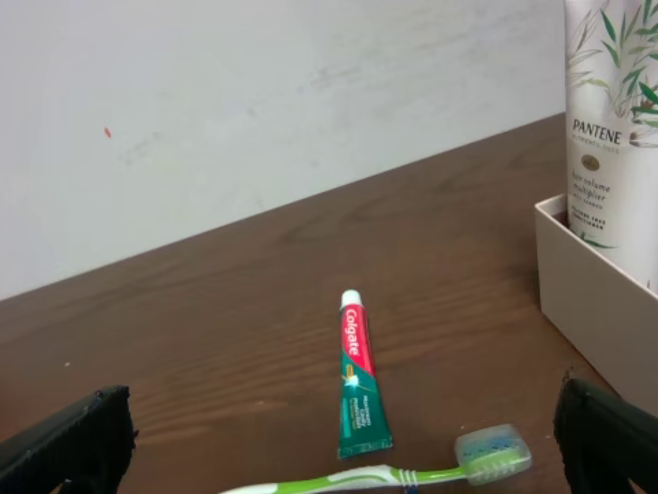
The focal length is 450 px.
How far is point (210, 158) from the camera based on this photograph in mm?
585

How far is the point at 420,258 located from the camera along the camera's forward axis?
16.82 inches

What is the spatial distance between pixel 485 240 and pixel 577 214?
16.9 cm

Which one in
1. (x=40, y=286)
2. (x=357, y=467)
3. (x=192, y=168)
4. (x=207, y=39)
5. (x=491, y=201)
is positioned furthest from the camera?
(x=40, y=286)

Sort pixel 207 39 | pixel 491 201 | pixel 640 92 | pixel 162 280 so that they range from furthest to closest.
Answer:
pixel 162 280, pixel 207 39, pixel 491 201, pixel 640 92

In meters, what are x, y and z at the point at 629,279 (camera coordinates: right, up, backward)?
(0.141, -0.015, -0.204)

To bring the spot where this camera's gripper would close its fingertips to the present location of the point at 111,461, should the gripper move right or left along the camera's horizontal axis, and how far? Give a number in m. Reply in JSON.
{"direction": "left", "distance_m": 0.043}

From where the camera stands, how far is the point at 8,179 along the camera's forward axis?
0.569 meters

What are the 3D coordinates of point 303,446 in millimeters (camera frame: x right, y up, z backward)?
(-17, -131, -291)

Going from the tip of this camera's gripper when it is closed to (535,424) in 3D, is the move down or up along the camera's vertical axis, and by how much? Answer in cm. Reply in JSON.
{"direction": "down", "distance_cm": 6.9}

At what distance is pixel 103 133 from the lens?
1.821 ft

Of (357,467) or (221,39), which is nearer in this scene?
(357,467)

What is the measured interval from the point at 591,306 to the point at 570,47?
0.460 feet

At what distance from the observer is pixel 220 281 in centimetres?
50.4

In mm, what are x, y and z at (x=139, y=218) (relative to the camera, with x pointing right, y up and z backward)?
(-261, 39, -615)

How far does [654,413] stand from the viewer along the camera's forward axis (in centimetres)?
22.2

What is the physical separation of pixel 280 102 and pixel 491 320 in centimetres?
37.6

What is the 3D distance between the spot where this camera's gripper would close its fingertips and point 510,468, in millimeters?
185

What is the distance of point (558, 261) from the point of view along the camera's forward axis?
270mm

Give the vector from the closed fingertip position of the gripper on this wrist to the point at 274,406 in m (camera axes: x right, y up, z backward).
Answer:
(-0.040, -0.083, -0.232)

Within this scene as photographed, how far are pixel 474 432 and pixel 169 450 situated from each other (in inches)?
8.44

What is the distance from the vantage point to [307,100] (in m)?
0.563

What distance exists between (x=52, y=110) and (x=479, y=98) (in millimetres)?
535

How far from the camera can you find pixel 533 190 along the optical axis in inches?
18.40

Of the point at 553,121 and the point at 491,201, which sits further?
the point at 553,121

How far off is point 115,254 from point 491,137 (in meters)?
0.552
